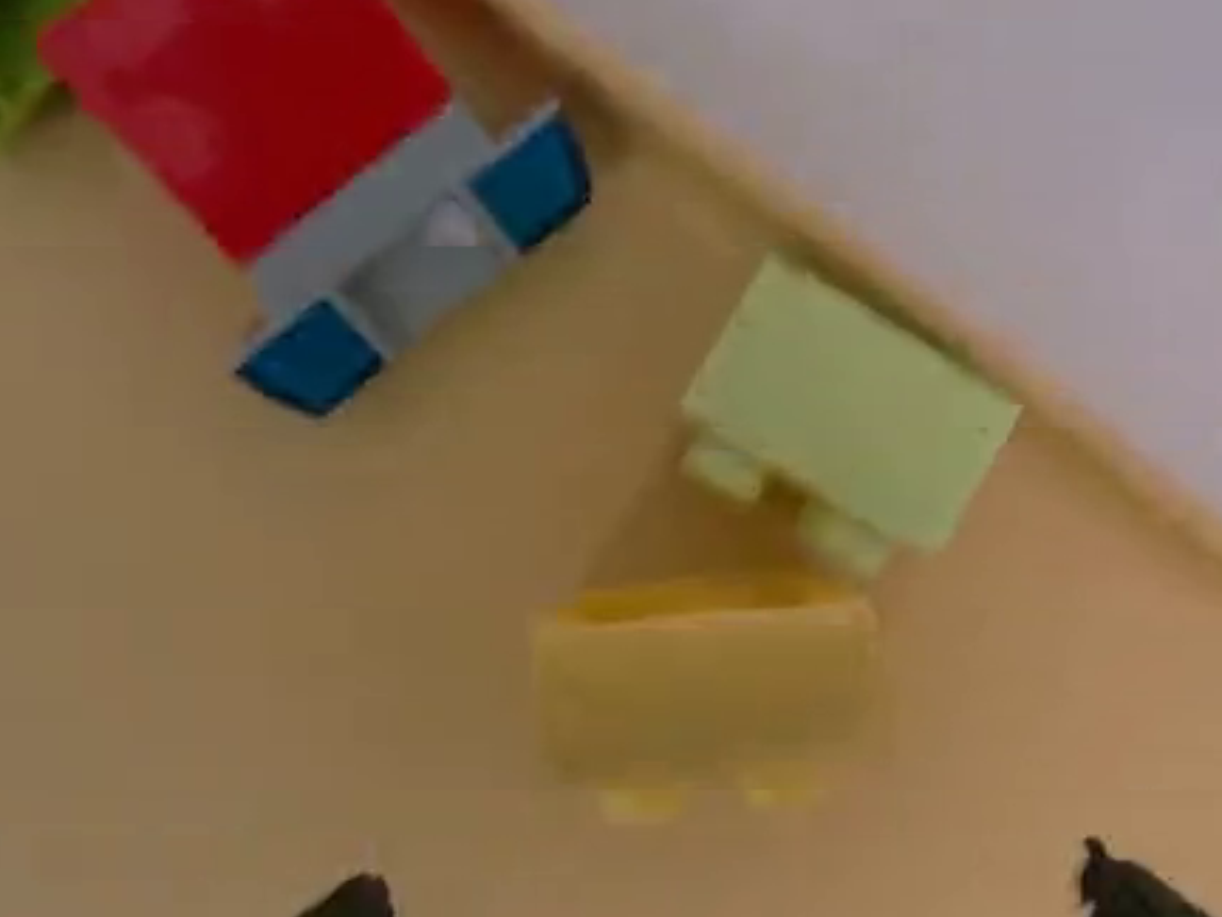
**Question:** What's the minimum gripper opening that fits around the pale green block at (x=813, y=383) (centimetres)?
**Answer:** 2.0 cm.

**Question:** The length of the pale green block at (x=813, y=383) is what (centimetres)?
**Answer:** 3.2 cm.

**Question:** Depth-wise, the tray at (x=171, y=646) or the pale green block at (x=813, y=383): which comes first?
**Answer:** The pale green block.

